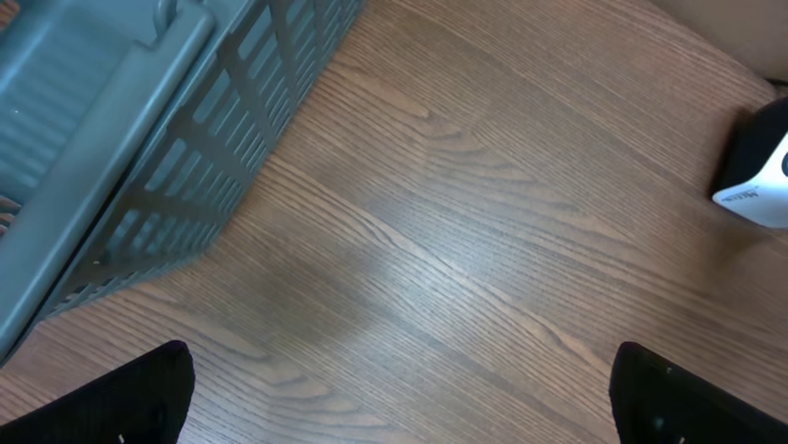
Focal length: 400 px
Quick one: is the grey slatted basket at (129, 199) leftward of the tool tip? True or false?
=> True.
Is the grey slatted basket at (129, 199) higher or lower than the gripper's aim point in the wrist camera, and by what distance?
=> Up by 0.5 in.
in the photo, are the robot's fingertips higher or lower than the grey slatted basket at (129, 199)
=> Lower.
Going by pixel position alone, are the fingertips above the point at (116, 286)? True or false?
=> False.
